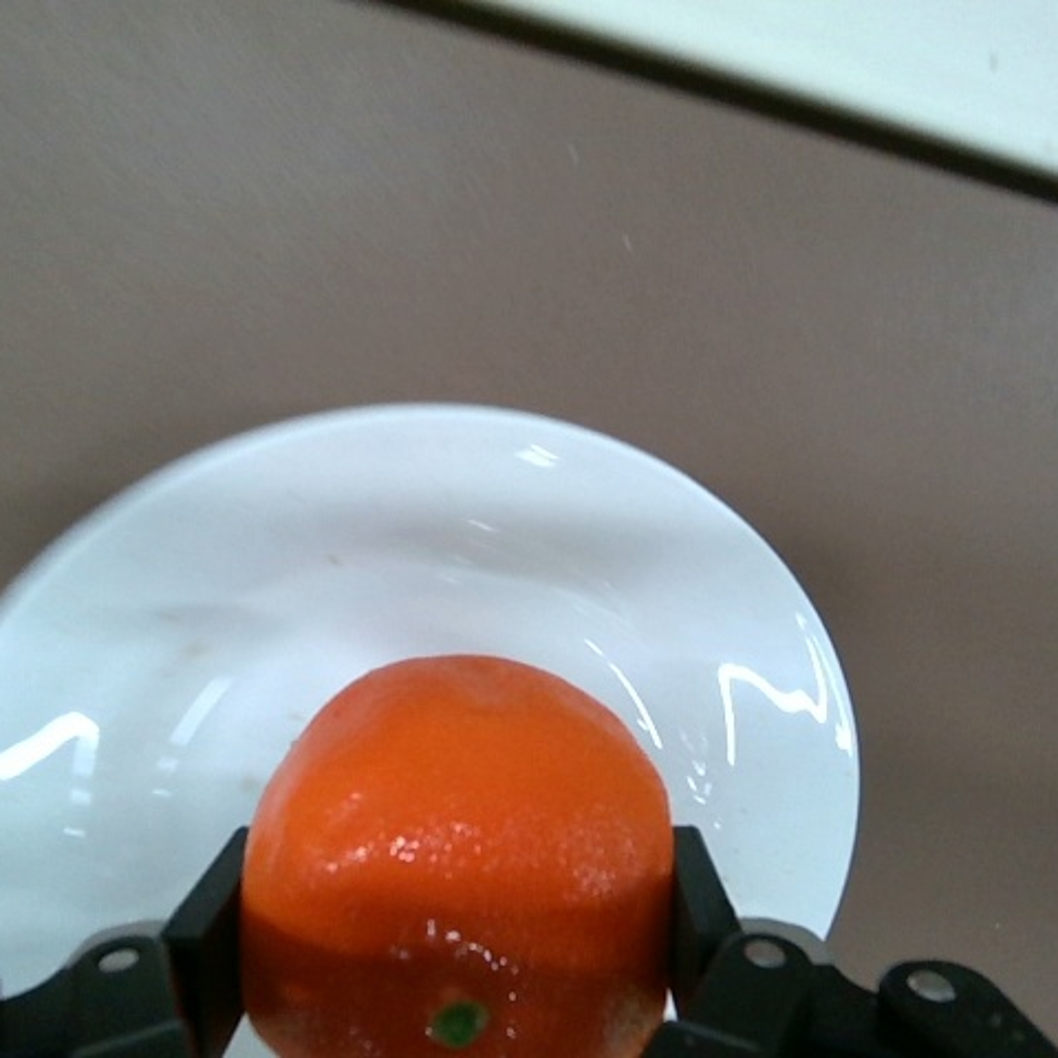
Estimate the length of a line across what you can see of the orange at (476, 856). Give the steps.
Real span ≈ 6.7 cm
Endpoints: (245, 856), (673, 856)
Span in the image = 673 − 245 = 428 px
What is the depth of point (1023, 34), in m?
0.21
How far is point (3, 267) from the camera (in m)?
0.18
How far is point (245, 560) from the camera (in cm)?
19.6
